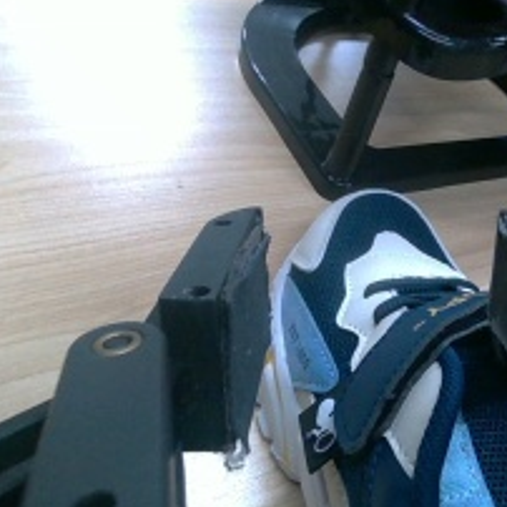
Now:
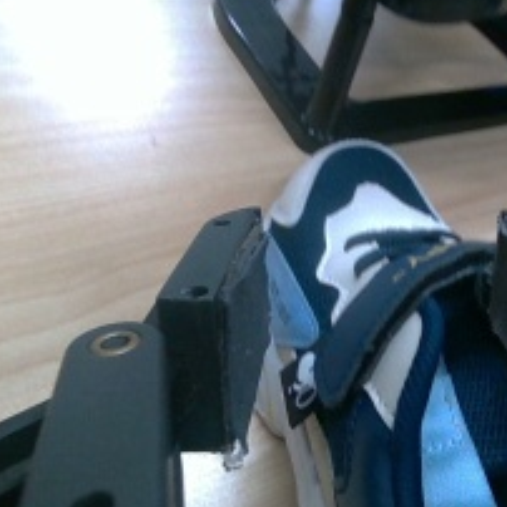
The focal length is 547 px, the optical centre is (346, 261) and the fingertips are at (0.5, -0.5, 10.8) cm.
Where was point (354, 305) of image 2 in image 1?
[374, 351]
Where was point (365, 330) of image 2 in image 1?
[385, 377]
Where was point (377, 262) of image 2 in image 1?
[397, 310]
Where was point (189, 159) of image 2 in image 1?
[213, 202]
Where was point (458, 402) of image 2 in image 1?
[475, 452]
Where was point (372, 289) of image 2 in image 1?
[392, 337]
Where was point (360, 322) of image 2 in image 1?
[380, 369]
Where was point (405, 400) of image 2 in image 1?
[425, 449]
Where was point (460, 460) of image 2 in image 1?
out of view
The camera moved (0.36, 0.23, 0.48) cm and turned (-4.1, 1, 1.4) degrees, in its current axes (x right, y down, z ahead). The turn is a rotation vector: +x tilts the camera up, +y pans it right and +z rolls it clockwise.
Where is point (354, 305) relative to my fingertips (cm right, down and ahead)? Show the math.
Match in image 1: (374, 351)
Lens distortion: small
With the camera's turn undone = (374, 351) rotated by (4.1, -1, -1.4) degrees = (366, 311)
Parallax in x = 366 - 354 = 12 px
Pixels from centre = 366 - 346 = 20 px
Depth = (focal length · move right - pixels from centre · move ahead) / parallax = (547 · 0.36 - 20 · 0.48) / 12 = (196.92 - 9.6) / 12 = 187.32 / 12 = 15.6 cm
Right of the camera = (x - centre x) · depth / focal length = (354 - 346) · 15.6 / 547 = 0.2 cm
Down from the camera = (y - centre y) · depth / focal length = (305 - 261) · 15.6 / 547 = 1.3 cm
Offset = (right, down, depth) - fingertips = (0.2, 1.3, 15.6) - (0.5, -0.5, 10.8) = (-0.3, 1.8, 4.8) cm
Is that point where the fingertips would close? no
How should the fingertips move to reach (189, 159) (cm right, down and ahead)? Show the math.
Match in image 1: (213, 202)
Lens distortion: small, but the point shifts too little to triangulate reliably
Estimated depth ≈ 26.6 cm
Right of the camera = (x - centre x) · depth / focal length = (189 - 346) · 26.6 / 547 = -7.6 cm
Down from the camera = (y - centre y) · depth / focal length = (159 - 261) · 26.6 / 547 = -5.0 cm
Offset = (right, down, depth) - fingertips = (-7.6, -5.0, 26.6) - (0.5, -0.5, 10.8) = (-8.1, -4.5, 15.8) cm
Is that point where the fingertips would close? no
